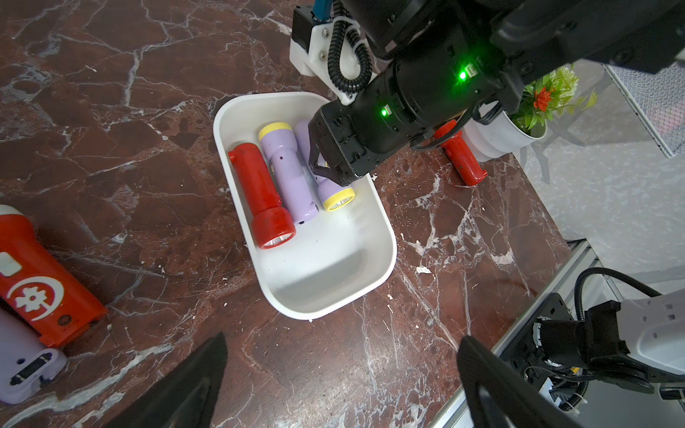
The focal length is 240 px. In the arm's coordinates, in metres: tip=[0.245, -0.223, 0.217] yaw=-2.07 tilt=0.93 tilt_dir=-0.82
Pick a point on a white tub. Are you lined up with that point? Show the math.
White tub: pixel (336, 260)
Going straight down, the gripper lands at: (271, 329)
Gap right in the picture ≈ 0.077 m
Gap up in the picture ≈ 0.078 m
Picture right, in the arm's axes = (cos(yaw), sin(yaw)) = (cos(-2.07), sin(-2.07)) = (-0.479, -0.878)
Picture up, in the arm's axes = (-sin(yaw), cos(yaw)) = (0.878, -0.479)
Move = gap right * picture right + gap up * picture up = 0.077 * (-0.479, -0.878) + 0.078 * (0.878, -0.479) = (0.032, -0.105) m
Target = tip + move = (0.245, -0.223) + (0.032, -0.105) = (0.277, -0.328) m
Distance to move = sqrt(0.032^2 + (-0.105)^2) = 0.110 m
Lined up (within 0.02 m)? 0.110 >= 0.02, so no
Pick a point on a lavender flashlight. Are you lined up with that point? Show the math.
Lavender flashlight: pixel (277, 137)
Going straight down, the gripper lands at: (271, 329)
Gap right in the picture ≈ -0.022 m, after correcting for the viewing angle (in raw pixels, the point is right of the landing spot)
Gap up in the picture ≈ 0.207 m
Picture right, in the arm's axes = (cos(yaw), sin(yaw)) = (cos(-2.07), sin(-2.07)) = (-0.479, -0.878)
Picture up, in the arm's axes = (-sin(yaw), cos(yaw)) = (0.878, -0.479)
Move = gap right * picture right + gap up * picture up = -0.022 * (-0.479, -0.878) + 0.207 * (0.878, -0.479) = (0.192, -0.080) m
Target = tip + move = (0.245, -0.223) + (0.192, -0.080) = (0.437, -0.303) m
Distance to move = sqrt(0.192^2 + (-0.080)^2) = 0.208 m
Lined up (within 0.02 m)? 0.208 >= 0.02, so no
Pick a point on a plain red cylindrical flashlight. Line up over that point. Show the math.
Plain red cylindrical flashlight: pixel (272, 222)
Going straight down, the gripper lands at: (271, 329)
Gap right in the picture ≈ -0.016 m
Gap up in the picture ≈ 0.104 m
Picture right, in the arm's axes = (cos(yaw), sin(yaw)) = (cos(-2.07), sin(-2.07)) = (-0.479, -0.878)
Picture up, in the arm's axes = (-sin(yaw), cos(yaw)) = (0.878, -0.479)
Move = gap right * picture right + gap up * picture up = -0.016 * (-0.479, -0.878) + 0.104 * (0.878, -0.479) = (0.099, -0.036) m
Target = tip + move = (0.245, -0.223) + (0.099, -0.036) = (0.344, -0.259) m
Distance to move = sqrt(0.099^2 + (-0.036)^2) = 0.105 m
Lined up before the move (within 0.02 m)? 0.105 >= 0.02, so no
